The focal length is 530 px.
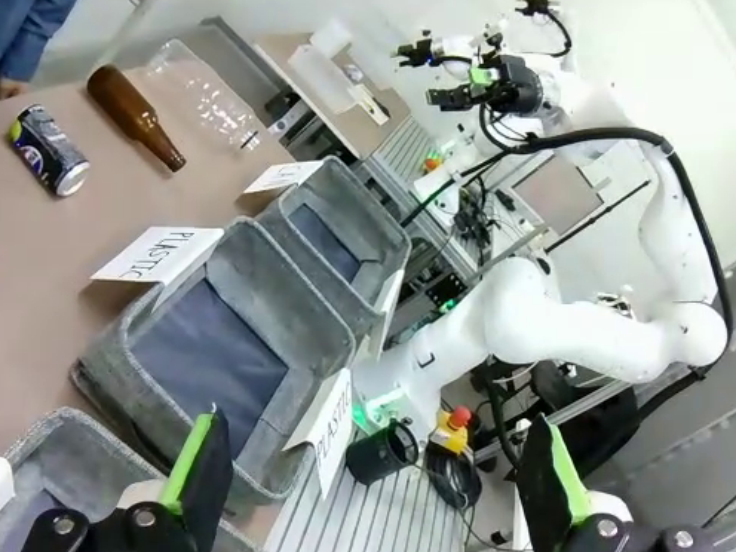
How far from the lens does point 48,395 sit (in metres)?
0.421

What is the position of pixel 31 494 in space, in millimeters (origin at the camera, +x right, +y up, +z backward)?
(-276, -175, -353)

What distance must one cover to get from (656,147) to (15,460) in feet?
2.827

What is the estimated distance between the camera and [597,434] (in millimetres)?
2229

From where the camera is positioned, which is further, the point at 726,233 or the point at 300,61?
the point at 726,233

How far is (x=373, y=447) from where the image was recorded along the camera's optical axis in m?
0.895

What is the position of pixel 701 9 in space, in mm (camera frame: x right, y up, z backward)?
(1917, 1571, -2413)

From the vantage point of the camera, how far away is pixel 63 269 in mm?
522

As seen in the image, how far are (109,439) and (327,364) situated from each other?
0.361 metres

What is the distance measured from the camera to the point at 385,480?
95.8cm

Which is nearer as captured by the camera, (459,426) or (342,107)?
(459,426)

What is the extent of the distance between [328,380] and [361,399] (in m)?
0.355

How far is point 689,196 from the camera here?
72.5cm

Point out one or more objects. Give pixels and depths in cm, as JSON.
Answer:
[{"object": "grey basket", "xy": [340, 223], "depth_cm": 94.3}, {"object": "dark can", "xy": [49, 149], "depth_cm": 55.7}]

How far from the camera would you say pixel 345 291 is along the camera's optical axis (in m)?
0.715

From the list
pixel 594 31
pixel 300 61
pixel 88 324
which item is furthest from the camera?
pixel 594 31

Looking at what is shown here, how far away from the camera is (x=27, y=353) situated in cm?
43.0

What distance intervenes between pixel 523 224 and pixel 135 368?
8.565ft
